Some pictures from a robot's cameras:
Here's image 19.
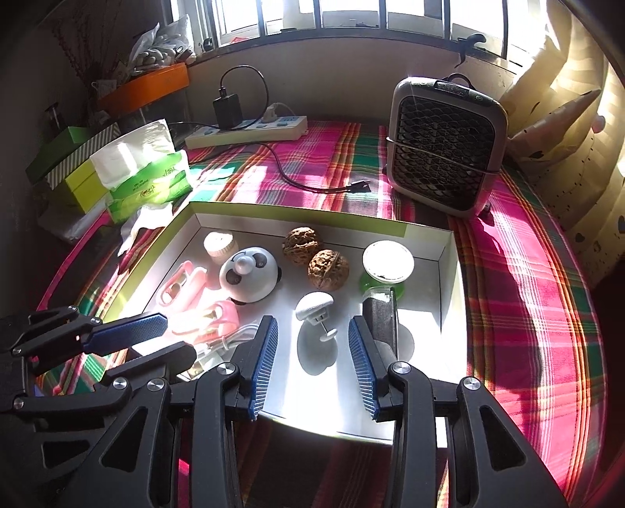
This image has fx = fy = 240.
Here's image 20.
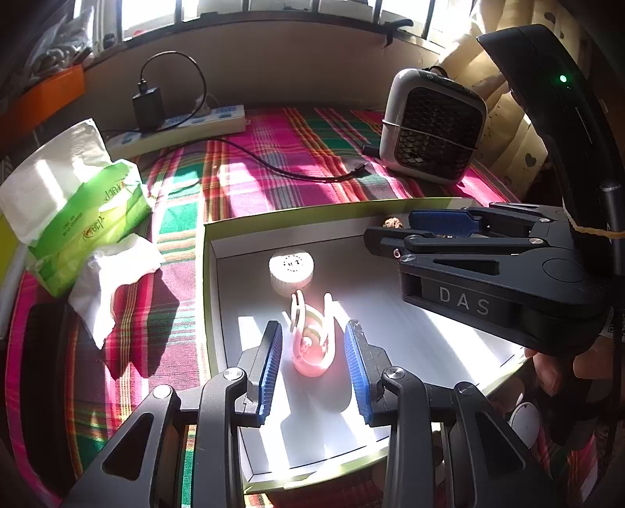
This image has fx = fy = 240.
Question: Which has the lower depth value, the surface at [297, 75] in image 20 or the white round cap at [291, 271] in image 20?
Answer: the white round cap at [291, 271] in image 20

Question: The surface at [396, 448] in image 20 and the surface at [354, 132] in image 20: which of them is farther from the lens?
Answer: the surface at [354, 132] in image 20

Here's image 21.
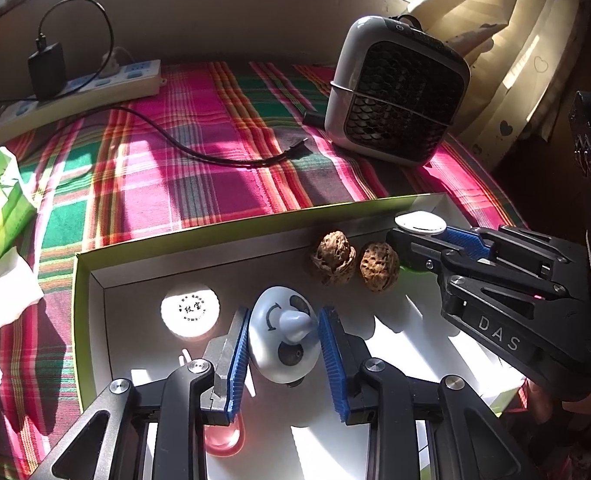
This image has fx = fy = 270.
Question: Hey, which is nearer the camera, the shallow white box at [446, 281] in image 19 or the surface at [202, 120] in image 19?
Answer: the shallow white box at [446, 281] in image 19

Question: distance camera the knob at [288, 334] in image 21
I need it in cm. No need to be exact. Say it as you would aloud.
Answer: ten centimetres

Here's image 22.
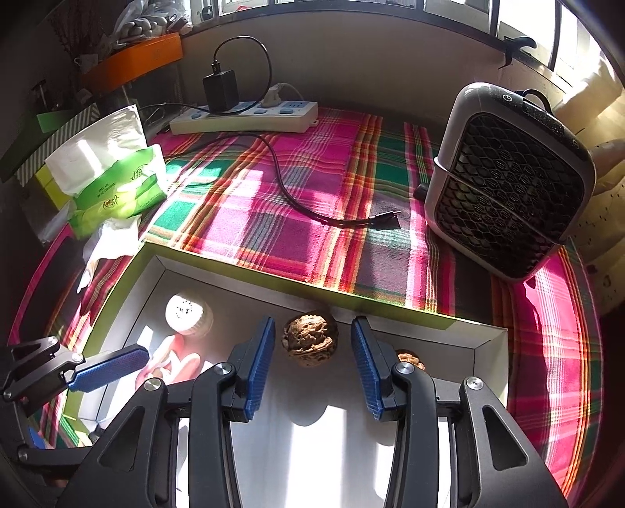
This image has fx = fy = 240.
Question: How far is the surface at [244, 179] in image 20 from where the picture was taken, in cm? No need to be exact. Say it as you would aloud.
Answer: twenty-three centimetres

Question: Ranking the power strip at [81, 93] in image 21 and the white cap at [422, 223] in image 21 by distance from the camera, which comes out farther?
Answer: the power strip

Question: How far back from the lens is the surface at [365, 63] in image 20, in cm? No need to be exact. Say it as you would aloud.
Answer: thirty-nine centimetres

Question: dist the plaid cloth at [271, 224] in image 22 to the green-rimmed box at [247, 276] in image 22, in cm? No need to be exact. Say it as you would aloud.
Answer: seven centimetres

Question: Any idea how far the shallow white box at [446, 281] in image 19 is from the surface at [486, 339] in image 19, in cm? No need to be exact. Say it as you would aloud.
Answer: six centimetres

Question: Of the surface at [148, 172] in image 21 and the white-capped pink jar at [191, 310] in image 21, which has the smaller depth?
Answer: the white-capped pink jar at [191, 310] in image 21

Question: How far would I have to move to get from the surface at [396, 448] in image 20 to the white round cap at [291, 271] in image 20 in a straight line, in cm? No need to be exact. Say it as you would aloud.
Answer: eleven centimetres

